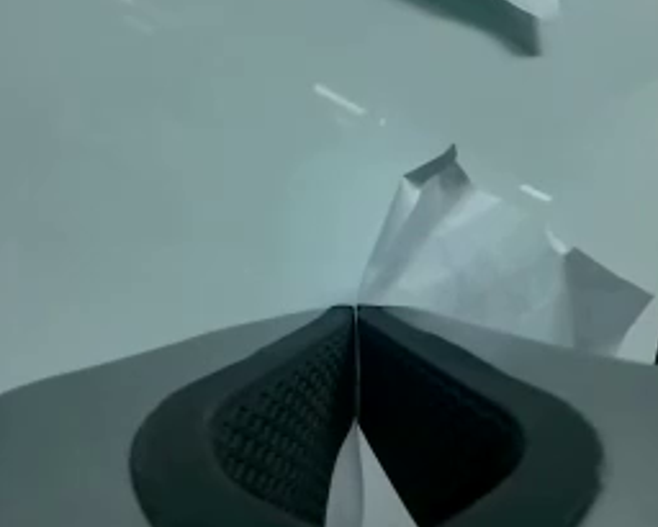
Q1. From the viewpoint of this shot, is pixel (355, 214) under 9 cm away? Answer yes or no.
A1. no

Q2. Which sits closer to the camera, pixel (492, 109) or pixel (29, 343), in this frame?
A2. pixel (29, 343)

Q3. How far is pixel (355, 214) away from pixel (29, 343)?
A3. 10.5 cm

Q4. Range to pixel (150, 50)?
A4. 8.9 cm

